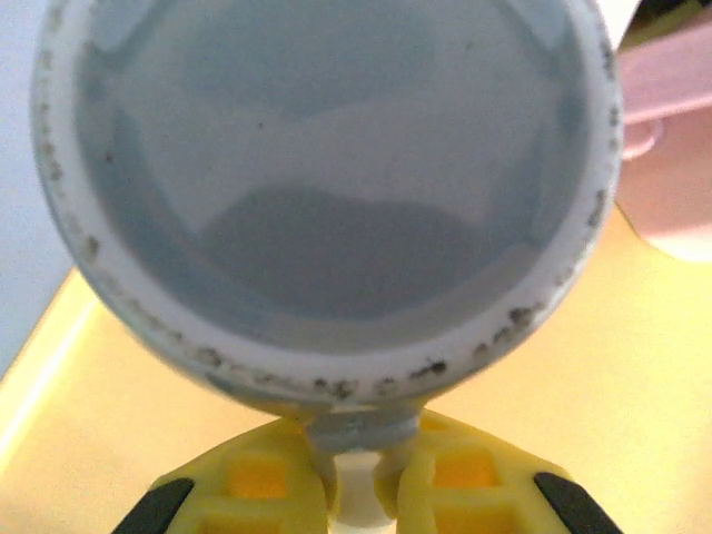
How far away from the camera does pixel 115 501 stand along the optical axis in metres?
0.135

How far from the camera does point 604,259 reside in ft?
0.489

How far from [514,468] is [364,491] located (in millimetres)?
23

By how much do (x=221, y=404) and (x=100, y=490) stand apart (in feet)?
0.149

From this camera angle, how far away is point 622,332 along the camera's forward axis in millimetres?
149

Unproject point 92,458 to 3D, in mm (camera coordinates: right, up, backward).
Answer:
(-82, -60, -135)

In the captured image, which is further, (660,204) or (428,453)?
(660,204)

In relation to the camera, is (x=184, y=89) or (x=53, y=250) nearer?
(x=184, y=89)

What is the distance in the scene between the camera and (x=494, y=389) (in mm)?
146

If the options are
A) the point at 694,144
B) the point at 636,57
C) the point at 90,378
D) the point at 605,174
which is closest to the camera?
the point at 605,174

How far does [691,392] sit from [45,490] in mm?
215

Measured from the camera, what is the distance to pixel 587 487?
0.485 ft

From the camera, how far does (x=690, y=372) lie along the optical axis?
0.151 meters

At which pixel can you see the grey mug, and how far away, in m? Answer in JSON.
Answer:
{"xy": [335, 189], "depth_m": 0.053}

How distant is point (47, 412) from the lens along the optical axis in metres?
0.133

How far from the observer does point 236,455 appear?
0.070m

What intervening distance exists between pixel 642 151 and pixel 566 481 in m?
0.107

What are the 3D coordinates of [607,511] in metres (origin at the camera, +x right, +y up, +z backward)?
(0.086, -0.084, -0.148)
